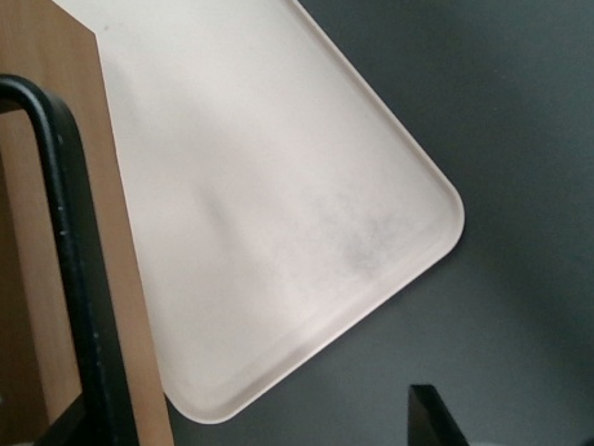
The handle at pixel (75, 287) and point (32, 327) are 4.8 centimetres apart.
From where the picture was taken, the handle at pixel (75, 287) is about 12.2 centimetres away.
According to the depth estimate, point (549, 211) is 35.6 centimetres from the camera.
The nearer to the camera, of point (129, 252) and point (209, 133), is point (129, 252).
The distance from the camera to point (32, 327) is 15.6 centimetres.
